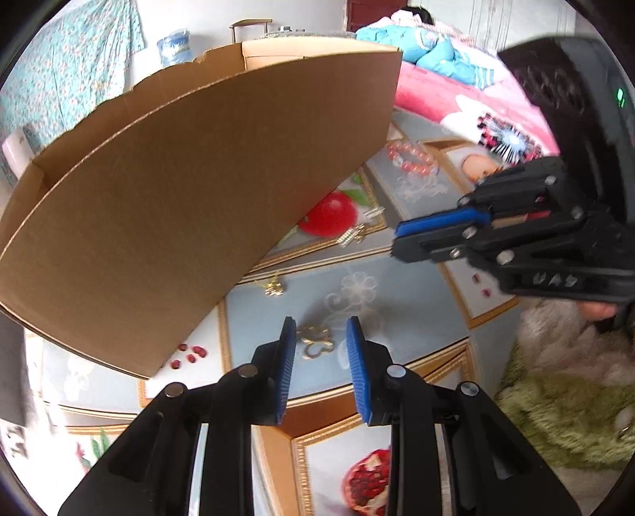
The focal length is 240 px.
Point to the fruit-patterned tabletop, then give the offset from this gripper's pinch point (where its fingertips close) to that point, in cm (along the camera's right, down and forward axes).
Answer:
(417, 318), offset (5.9, -0.5, 0.2)

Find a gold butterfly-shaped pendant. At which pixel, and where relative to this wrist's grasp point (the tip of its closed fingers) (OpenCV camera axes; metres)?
(316, 341), offset (0.000, 0.005, -0.003)

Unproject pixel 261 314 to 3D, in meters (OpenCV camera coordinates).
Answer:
(-0.032, 0.027, 0.136)

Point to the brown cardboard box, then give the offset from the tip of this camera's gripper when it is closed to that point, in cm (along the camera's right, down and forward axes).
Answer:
[199,191], offset (-4.6, -6.4, -4.7)

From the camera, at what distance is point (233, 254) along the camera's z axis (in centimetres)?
12.7

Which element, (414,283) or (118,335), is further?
(414,283)

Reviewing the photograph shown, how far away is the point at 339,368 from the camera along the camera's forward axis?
0.119 m

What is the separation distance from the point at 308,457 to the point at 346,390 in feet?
0.134

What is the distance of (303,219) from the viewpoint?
175 mm

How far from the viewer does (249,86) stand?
0.070 meters

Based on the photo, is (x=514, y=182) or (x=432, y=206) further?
(x=432, y=206)

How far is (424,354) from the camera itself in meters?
0.121

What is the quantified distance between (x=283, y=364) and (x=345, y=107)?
0.490 ft

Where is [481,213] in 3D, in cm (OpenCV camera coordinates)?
(9.1, -3.0, 11.1)

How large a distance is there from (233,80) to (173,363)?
144mm

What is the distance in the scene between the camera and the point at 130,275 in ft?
0.239

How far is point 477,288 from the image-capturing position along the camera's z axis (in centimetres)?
14.2

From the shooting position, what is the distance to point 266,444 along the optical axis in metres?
0.096

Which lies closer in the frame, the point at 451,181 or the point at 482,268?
the point at 482,268

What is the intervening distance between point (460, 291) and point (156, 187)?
17.2 cm
